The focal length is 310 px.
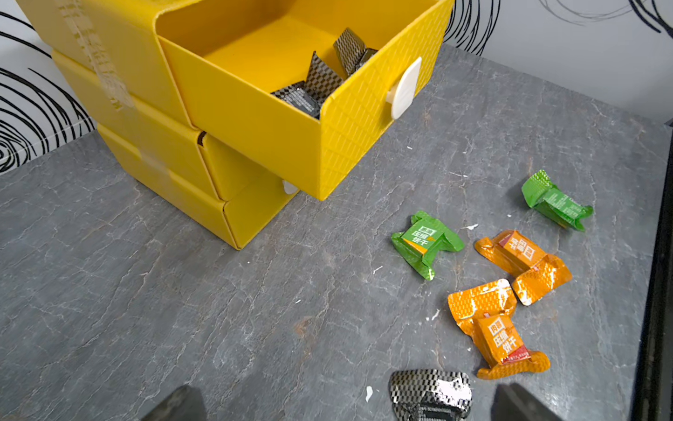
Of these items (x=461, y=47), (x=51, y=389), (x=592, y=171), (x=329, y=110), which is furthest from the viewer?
(x=461, y=47)

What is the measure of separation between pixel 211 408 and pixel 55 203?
0.32 metres

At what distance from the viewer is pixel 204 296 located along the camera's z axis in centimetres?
32.1

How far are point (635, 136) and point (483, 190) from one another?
31.3 cm

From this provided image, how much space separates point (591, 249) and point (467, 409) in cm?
25.3

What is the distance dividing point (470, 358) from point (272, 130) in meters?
0.26

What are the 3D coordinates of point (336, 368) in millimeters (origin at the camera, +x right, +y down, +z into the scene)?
(0, 135, 281)

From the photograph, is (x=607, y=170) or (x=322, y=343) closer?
(x=322, y=343)

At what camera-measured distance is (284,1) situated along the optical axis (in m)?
0.33

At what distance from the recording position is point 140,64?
212mm

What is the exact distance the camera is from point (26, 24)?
0.40 m

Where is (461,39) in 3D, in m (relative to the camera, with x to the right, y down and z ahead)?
(0.286, -0.364, 0.718)

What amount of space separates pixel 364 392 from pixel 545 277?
0.23 metres

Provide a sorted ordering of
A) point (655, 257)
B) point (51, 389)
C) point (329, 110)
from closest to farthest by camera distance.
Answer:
1. point (329, 110)
2. point (51, 389)
3. point (655, 257)

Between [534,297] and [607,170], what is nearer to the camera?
[534,297]

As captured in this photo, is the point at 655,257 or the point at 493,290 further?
the point at 655,257

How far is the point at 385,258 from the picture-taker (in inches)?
13.88

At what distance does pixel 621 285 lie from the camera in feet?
1.10

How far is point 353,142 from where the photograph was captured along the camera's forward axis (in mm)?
201

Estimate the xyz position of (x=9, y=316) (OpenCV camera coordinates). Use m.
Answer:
(-0.313, 0.095, 0.306)

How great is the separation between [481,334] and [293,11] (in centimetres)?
35.7

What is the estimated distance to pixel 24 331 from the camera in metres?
0.30

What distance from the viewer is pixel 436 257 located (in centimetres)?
35.5
